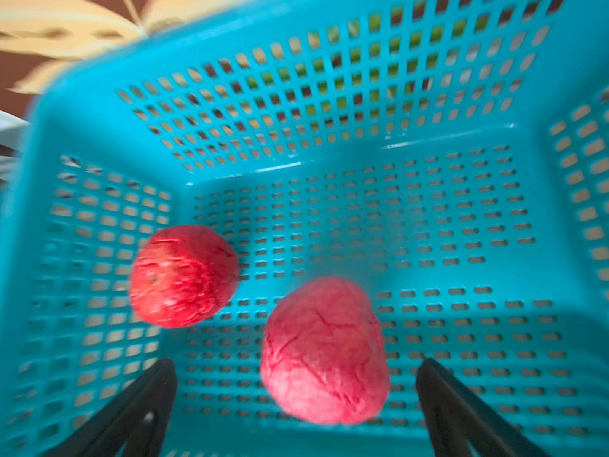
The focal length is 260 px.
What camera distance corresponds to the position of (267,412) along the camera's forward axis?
0.592 feet

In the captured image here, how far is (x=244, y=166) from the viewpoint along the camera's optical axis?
22.4cm

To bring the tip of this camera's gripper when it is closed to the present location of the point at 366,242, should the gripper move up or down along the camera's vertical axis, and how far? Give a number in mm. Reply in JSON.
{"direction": "up", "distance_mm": 41}

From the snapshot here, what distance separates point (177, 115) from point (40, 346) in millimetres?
153

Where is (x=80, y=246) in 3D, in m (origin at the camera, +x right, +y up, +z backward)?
(-0.147, -0.011, -0.162)

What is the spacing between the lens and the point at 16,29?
0.496ft

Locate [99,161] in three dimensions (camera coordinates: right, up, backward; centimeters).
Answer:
(-14.9, 4.5, -17.9)

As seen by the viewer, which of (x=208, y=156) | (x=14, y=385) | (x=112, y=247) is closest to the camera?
(x=14, y=385)

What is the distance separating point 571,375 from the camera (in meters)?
0.151

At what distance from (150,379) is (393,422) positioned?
15.1cm

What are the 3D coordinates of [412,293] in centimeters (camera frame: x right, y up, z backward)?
(7.4, -4.2, -18.0)

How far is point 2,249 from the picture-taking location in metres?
0.133

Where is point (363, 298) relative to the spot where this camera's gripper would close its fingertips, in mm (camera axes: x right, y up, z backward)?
(36, 14, -49)

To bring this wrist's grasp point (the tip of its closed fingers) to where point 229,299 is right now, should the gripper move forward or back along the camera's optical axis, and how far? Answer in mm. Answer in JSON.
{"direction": "forward", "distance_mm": 94}

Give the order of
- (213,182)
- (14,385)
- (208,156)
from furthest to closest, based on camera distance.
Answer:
(213,182) > (208,156) > (14,385)

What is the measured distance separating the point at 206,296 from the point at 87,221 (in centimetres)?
9.6

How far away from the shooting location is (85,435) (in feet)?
0.195

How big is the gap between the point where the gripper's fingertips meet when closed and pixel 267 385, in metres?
0.046

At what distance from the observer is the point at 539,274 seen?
0.544 feet

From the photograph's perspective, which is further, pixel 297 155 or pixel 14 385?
pixel 297 155

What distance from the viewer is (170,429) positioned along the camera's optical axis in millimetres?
187

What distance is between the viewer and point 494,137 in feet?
0.623

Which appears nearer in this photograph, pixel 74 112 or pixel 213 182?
pixel 74 112

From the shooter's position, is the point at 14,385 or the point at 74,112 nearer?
the point at 14,385

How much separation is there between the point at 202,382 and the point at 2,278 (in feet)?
0.445

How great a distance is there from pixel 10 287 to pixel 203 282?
0.097 metres

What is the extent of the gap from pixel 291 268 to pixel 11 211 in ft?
0.564
